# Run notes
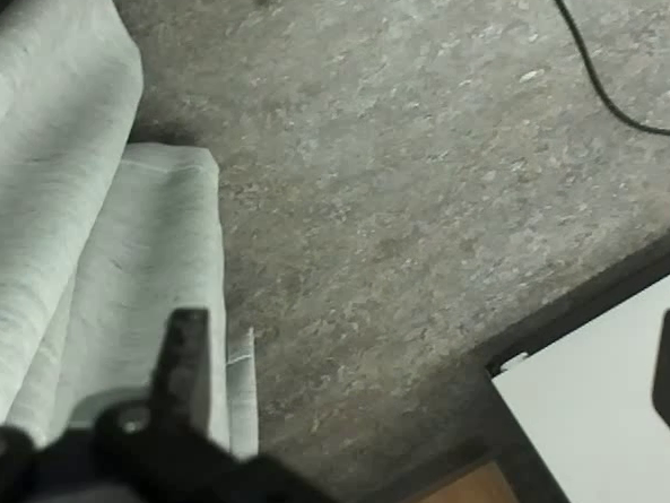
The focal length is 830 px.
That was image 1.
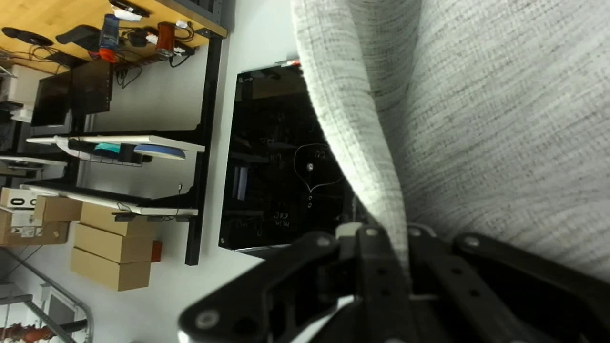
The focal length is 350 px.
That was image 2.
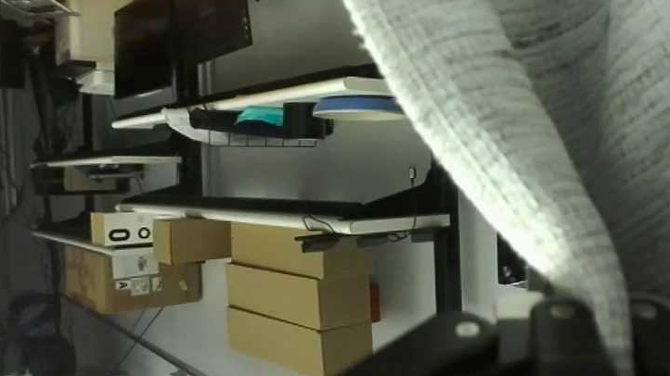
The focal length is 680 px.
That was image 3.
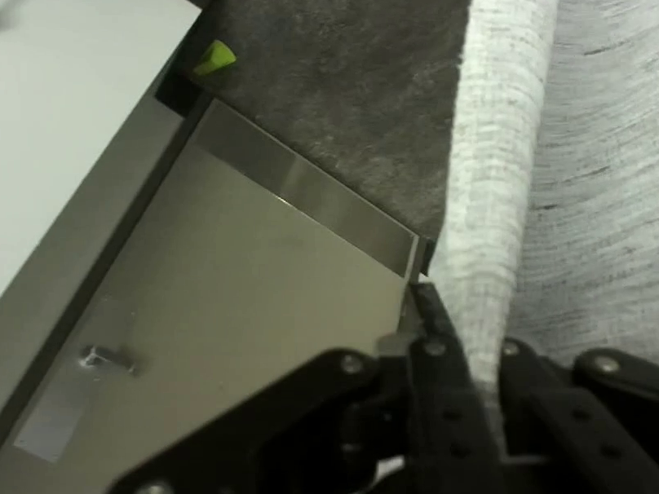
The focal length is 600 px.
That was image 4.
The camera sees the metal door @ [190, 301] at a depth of 1.67 metres.
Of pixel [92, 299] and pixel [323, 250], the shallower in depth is pixel [92, 299].
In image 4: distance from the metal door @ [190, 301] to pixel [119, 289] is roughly 0.19 metres
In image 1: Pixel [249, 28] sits 1.10 metres from the camera.
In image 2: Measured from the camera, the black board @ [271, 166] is 1.60 metres away.
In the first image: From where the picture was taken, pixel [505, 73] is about 1.18 metres away.
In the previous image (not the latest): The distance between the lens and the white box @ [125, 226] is 2.83 metres.
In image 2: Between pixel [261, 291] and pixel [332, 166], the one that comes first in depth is pixel [261, 291].
